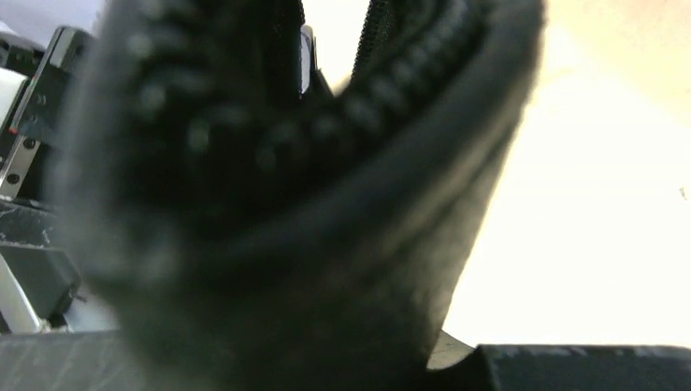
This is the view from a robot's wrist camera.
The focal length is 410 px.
Query: Given 3 centimetres, is the case @ column 287, row 210 nearer the camera than that?
Result: No.
Query: From where this photo was taken, how far away is point column 640, row 153 (centimeters)? A rough figure will do.
Result: 35 centimetres.
Query: Let me check the distance from point column 2, row 344 to the case @ column 287, row 210. Use centimeters. A rough figure will do.
Result: 3 centimetres.
Query: Say the depth of point column 666, row 7. Use centimeters. A rough figure will do.
Result: 34 centimetres.
